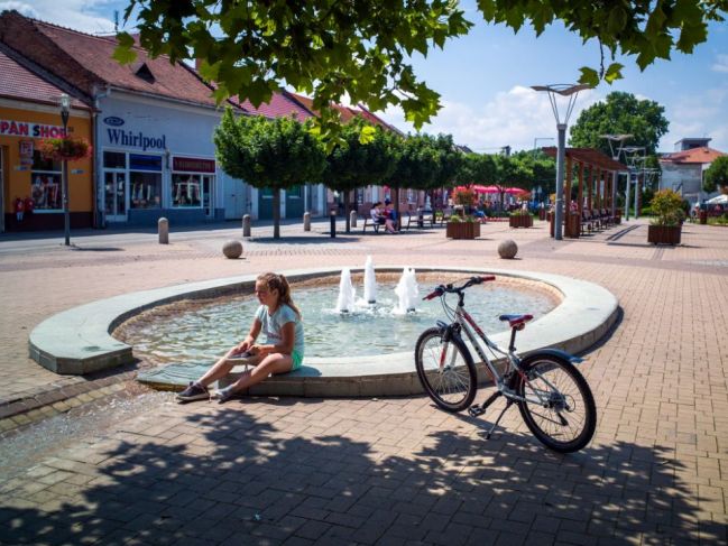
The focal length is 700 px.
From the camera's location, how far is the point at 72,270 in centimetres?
1437

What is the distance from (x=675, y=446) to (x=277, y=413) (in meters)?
2.85

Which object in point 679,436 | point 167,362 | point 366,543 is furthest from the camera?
point 167,362

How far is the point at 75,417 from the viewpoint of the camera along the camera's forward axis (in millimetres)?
5322

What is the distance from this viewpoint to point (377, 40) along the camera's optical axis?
521cm

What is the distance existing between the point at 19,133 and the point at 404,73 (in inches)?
994

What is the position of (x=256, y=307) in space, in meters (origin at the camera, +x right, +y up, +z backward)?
(-1.63, -0.53, -10.58)

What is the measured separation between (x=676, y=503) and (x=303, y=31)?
351 cm

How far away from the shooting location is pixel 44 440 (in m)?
4.81

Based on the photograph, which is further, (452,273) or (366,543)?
(452,273)

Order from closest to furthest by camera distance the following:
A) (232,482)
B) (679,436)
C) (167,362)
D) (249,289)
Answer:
(232,482) → (679,436) → (167,362) → (249,289)

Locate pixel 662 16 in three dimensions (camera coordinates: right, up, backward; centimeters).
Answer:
(155, 133, -363)

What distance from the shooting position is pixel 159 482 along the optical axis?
407cm

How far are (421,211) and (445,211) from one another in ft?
68.8

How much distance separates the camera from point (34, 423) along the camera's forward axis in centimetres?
516

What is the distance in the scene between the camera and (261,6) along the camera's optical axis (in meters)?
4.38

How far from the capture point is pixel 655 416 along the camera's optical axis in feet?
17.4

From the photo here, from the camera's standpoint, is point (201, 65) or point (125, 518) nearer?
point (125, 518)

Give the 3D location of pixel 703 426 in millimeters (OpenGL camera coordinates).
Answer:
(2485, -1124, -5104)

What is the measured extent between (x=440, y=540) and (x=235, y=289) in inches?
341

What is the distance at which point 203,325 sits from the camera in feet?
30.0

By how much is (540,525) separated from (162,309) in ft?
23.5

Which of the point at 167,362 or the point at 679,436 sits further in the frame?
the point at 167,362
